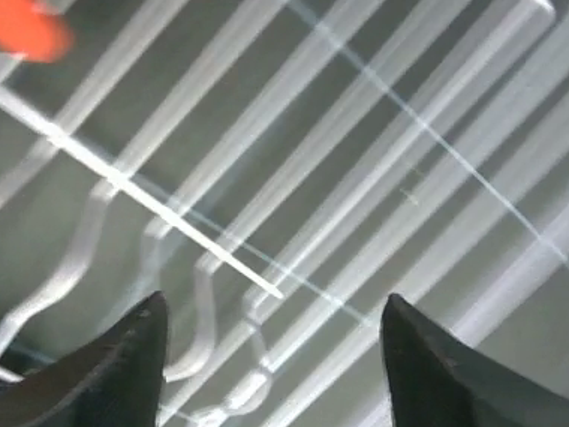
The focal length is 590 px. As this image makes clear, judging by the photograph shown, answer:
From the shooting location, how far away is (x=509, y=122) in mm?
333

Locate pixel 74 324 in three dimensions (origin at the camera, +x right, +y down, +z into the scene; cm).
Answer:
(-10.7, 5.7, 29.8)

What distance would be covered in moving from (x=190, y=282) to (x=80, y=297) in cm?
5.6

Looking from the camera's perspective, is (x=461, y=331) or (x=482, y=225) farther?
(x=482, y=225)

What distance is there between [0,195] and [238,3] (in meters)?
0.136

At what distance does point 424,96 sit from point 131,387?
246 mm

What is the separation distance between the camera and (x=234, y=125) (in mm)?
283

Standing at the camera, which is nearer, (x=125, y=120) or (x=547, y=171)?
(x=125, y=120)

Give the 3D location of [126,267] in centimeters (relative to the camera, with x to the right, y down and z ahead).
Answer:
(-8.0, 2.7, 29.6)

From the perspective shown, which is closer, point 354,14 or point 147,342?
point 147,342

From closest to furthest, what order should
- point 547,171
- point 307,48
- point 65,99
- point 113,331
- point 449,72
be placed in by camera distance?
1. point 113,331
2. point 65,99
3. point 307,48
4. point 449,72
5. point 547,171

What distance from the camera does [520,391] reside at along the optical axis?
0.085 m

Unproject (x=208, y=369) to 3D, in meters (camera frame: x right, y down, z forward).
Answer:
(-0.044, 0.090, 0.337)

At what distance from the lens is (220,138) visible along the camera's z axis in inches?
11.18

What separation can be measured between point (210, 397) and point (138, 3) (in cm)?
22.0

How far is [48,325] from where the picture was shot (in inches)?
11.56

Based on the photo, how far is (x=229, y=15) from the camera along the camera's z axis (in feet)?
0.863

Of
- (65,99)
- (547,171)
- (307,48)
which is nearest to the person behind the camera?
(65,99)

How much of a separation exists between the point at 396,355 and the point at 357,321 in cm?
23.3

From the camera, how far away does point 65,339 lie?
0.299 m

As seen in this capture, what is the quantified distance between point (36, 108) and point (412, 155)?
0.622 ft

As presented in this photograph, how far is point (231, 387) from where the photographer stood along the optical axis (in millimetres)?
348

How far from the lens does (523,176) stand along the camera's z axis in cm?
35.1
